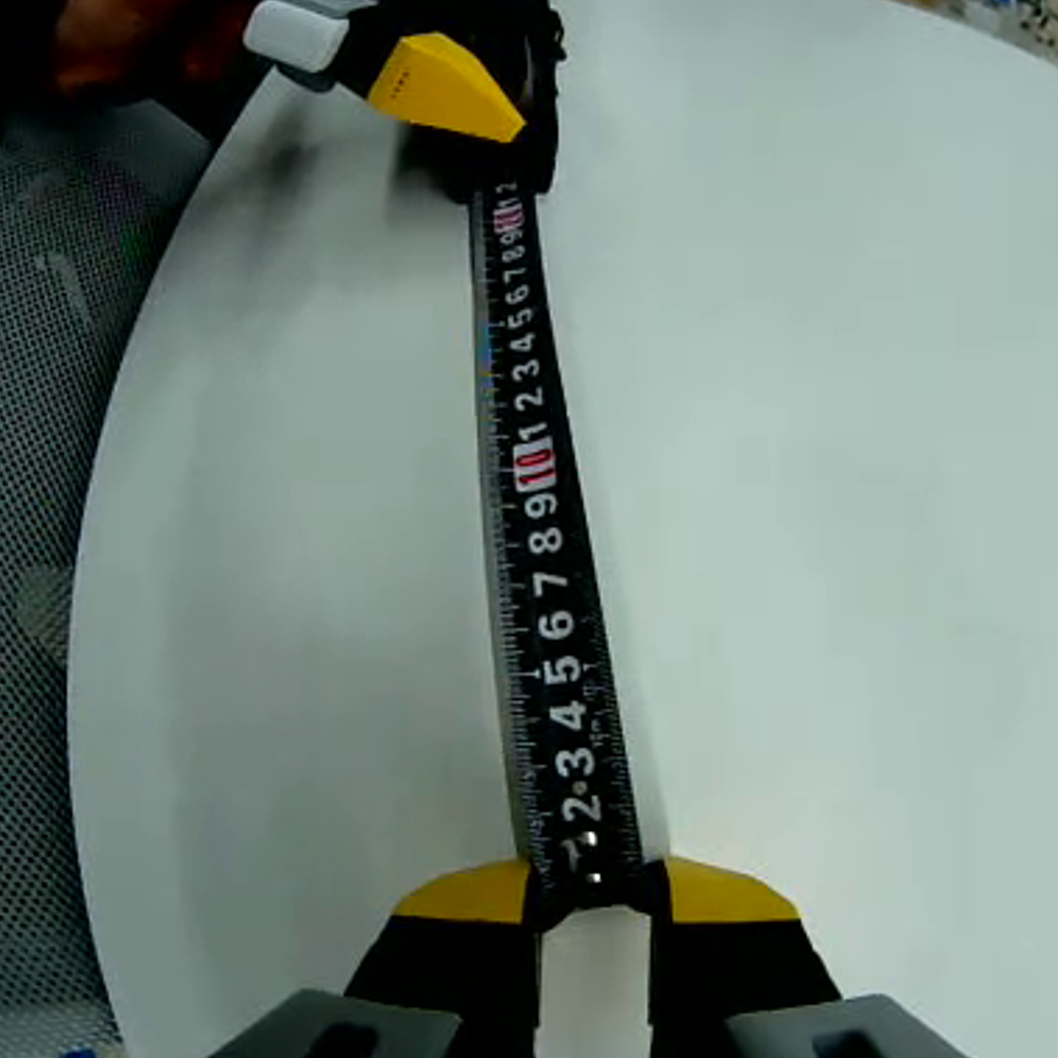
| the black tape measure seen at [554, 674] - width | 2.1 cm |
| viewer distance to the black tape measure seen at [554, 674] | 11.9 cm |
